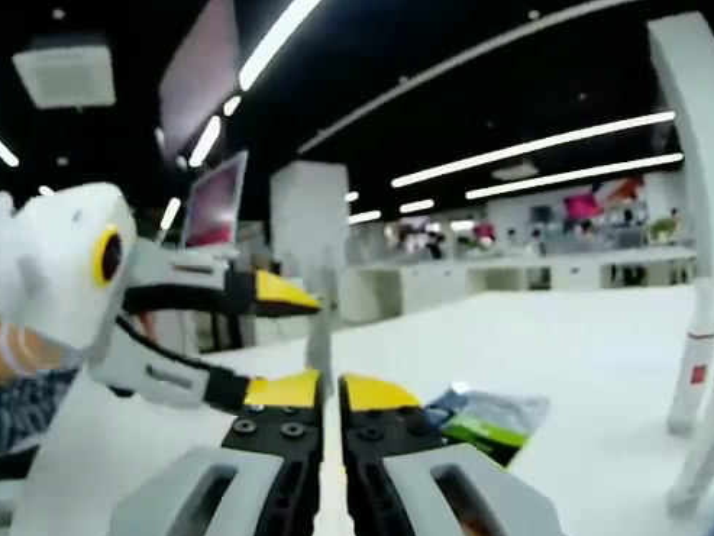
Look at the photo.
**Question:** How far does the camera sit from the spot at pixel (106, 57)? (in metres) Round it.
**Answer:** approx. 1.3 m

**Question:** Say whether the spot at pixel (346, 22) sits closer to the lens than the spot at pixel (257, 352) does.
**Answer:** no

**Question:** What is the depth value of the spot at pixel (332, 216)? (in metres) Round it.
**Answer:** approx. 4.3 m

